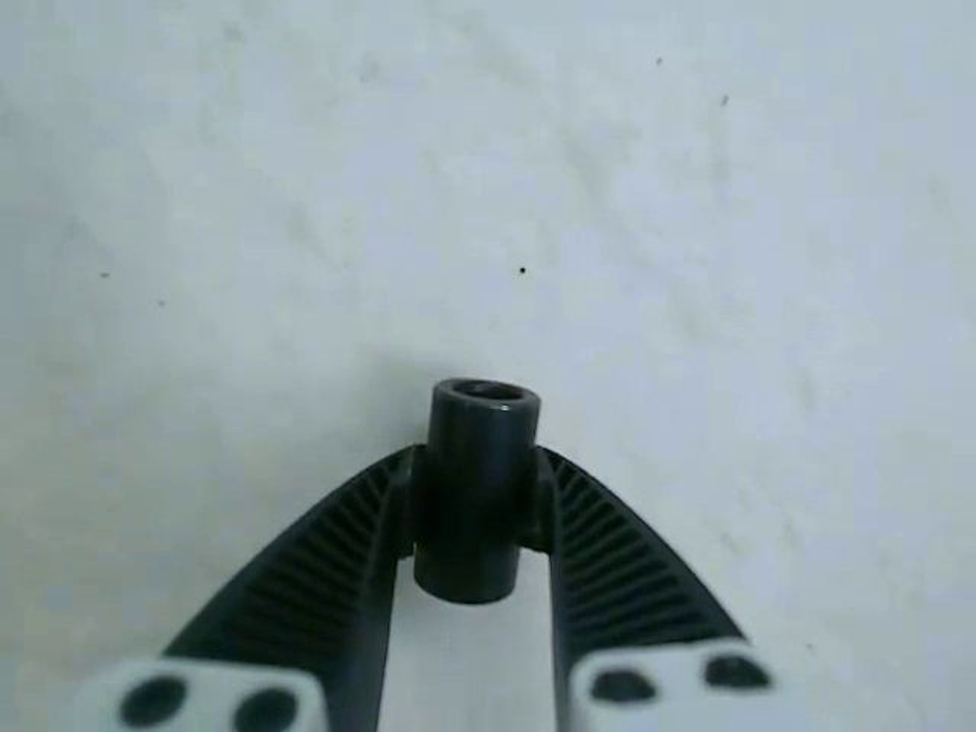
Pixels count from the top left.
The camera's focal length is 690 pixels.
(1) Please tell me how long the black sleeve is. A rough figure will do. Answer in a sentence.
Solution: My estimate is 0.04 m.
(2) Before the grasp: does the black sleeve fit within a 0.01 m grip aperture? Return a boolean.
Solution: False
